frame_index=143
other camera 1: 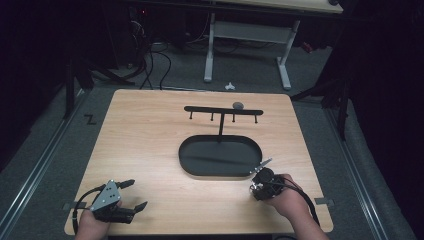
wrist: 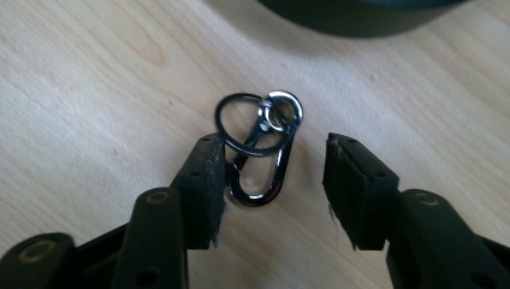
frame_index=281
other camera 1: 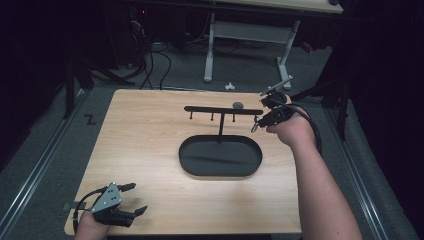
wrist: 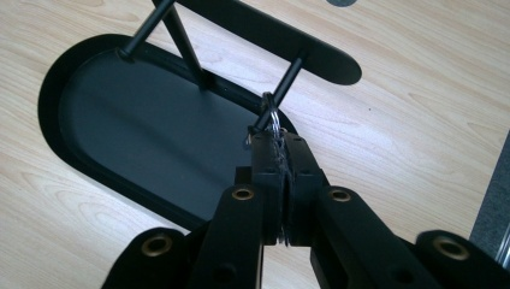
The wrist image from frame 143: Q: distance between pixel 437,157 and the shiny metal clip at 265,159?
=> about 8.2 cm
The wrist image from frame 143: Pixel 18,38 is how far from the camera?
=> about 9.7 cm
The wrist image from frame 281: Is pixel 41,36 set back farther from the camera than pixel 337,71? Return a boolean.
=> true
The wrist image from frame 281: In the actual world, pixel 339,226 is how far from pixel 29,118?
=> about 37.2 cm
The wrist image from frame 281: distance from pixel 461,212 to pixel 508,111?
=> about 13.3 cm
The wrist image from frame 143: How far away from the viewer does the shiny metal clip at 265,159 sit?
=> about 11.1 cm
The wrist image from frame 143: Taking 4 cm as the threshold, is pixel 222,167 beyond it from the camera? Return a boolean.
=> true
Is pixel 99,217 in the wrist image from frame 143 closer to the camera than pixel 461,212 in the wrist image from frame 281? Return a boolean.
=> true
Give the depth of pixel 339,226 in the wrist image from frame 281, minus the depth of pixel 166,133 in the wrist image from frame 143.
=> -4.4 cm
